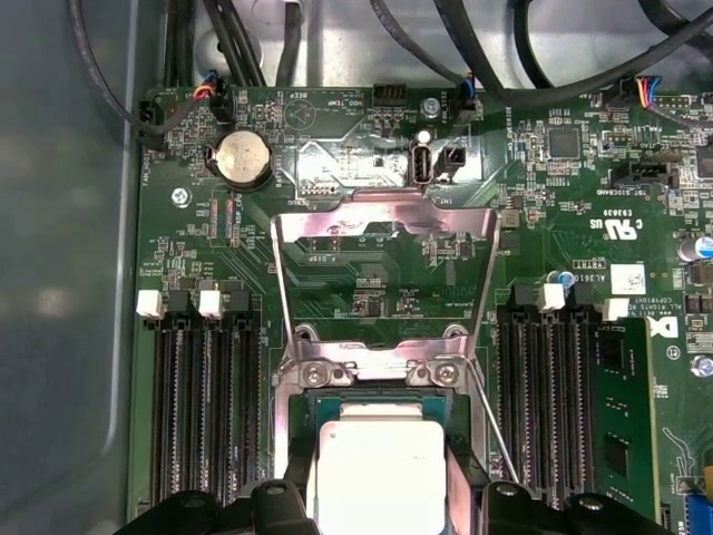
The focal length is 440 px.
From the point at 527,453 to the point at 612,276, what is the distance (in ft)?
0.239

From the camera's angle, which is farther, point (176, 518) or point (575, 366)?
point (575, 366)

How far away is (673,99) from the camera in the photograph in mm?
173

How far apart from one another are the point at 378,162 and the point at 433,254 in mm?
41

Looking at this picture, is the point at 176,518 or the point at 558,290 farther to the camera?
the point at 558,290

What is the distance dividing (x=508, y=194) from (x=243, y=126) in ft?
0.342

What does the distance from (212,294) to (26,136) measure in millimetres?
65

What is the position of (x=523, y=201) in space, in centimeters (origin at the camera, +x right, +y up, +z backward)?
(6.4, 2.7, -16.7)

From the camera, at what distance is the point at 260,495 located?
3.97 inches

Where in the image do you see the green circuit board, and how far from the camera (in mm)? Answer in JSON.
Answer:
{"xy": [579, 190], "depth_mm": 169}

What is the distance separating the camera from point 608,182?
16.9 centimetres

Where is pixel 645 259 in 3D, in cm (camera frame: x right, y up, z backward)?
(11.1, 0.5, -16.7)

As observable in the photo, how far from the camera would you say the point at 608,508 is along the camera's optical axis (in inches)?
3.82

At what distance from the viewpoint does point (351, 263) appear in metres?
0.165

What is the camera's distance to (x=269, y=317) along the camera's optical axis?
0.163 m

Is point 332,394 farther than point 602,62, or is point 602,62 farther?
point 602,62

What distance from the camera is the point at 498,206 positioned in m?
0.168

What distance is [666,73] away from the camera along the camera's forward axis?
186 mm
